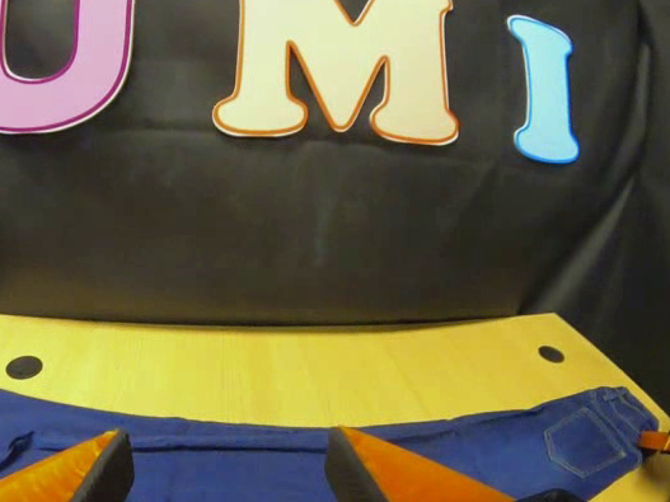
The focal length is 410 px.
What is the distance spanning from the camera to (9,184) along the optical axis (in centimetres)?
39.1

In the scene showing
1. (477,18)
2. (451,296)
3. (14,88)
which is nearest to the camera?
(14,88)

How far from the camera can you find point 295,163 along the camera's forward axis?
48.9 centimetres

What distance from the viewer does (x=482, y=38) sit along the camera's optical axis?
0.492m

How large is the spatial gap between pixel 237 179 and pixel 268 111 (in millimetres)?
104

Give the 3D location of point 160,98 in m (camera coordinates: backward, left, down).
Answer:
(-0.403, 0.188, -0.202)

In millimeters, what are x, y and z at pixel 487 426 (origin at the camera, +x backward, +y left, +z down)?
(-467, -215, 252)

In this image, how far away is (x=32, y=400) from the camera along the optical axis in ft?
1.183

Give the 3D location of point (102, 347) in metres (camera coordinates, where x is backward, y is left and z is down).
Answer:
(-0.495, 0.326, 0.159)

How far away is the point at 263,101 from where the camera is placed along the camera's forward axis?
1.444ft

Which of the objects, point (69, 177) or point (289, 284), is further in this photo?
point (289, 284)

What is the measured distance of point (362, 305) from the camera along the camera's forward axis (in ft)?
2.131

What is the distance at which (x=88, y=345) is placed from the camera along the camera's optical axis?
49.1cm

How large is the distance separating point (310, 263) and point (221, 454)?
314mm

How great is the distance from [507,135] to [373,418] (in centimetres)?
49.3

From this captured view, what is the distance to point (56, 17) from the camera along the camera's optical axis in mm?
304

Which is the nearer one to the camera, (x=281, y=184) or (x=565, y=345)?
(x=281, y=184)

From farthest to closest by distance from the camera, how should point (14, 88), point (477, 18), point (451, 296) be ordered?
point (451, 296) → point (477, 18) → point (14, 88)

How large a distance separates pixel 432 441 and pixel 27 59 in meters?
0.704

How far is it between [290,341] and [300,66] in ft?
1.440

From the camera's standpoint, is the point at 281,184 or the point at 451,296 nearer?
the point at 281,184

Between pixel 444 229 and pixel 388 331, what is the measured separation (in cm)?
21.3

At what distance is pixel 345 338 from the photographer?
0.636m
